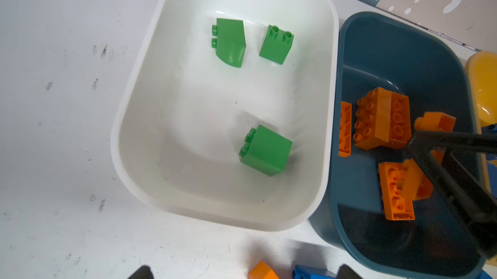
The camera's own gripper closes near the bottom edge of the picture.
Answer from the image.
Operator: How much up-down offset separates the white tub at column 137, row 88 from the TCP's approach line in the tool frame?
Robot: About 7.2 centimeters up.
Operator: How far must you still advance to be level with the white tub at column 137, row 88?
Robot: Looks like 9.1 centimeters.
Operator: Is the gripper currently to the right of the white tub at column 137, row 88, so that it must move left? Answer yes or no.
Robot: yes
